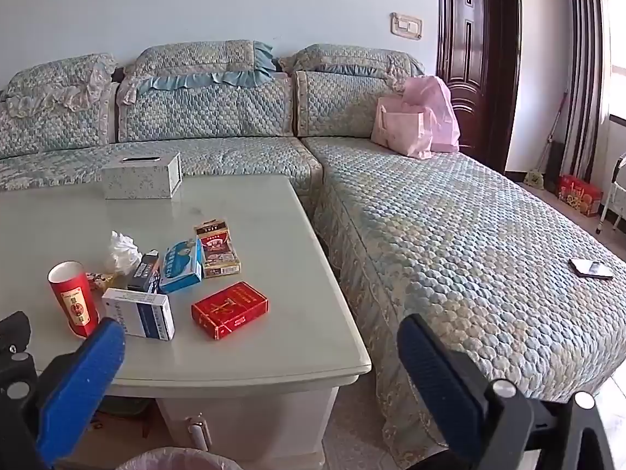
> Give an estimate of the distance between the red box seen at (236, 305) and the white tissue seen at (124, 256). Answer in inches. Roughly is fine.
9 in.
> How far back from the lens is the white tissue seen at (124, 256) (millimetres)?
522 mm.
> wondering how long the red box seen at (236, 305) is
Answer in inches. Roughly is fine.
4 in.
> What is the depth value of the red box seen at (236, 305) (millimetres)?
430 mm.
